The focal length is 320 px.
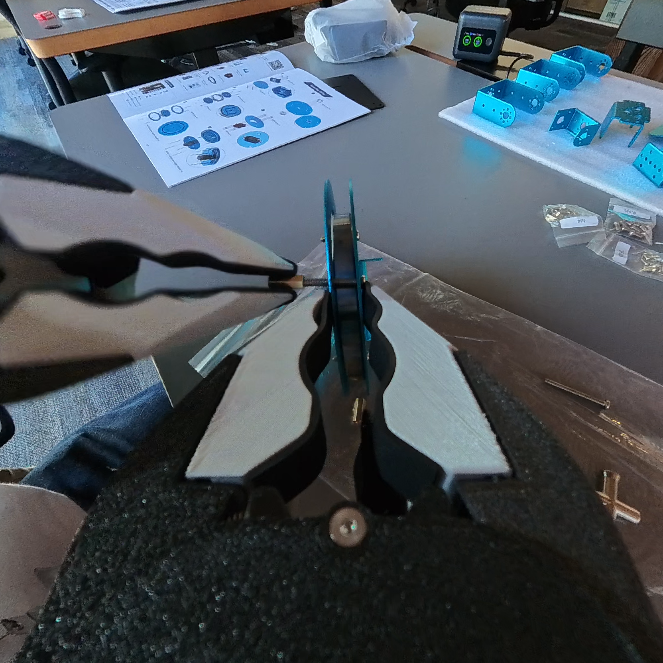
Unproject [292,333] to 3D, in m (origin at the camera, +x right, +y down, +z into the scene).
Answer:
(-0.012, 0.000, 0.103)

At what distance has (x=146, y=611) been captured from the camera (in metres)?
0.046

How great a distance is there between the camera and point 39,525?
0.248 metres

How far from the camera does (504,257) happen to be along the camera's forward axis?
272 millimetres

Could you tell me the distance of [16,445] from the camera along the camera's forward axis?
103.6 cm

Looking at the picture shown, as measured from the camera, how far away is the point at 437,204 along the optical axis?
0.319 metres

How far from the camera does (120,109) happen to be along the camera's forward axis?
477 millimetres

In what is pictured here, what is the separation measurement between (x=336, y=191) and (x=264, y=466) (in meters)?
0.331

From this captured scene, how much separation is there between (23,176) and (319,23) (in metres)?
0.607

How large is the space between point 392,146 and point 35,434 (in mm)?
1294

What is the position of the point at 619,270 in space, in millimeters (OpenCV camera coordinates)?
(241, -51, 253)

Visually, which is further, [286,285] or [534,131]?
[534,131]

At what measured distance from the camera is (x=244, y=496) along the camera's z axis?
2.52 inches

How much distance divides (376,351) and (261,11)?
116.9 cm

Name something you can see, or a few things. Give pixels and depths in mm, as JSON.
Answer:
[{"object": "long screw", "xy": [577, 393], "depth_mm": 200}, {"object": "small brass standoff", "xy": [298, 282], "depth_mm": 139}, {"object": "open instruction booklet", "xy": [238, 113], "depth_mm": 454}, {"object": "blue disc assembly", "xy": [339, 229], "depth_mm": 132}, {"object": "grey table", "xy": [424, 187], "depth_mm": 337}]

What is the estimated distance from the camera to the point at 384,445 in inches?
2.78

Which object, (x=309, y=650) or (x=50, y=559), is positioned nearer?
(x=309, y=650)

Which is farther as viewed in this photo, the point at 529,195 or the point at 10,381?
the point at 529,195
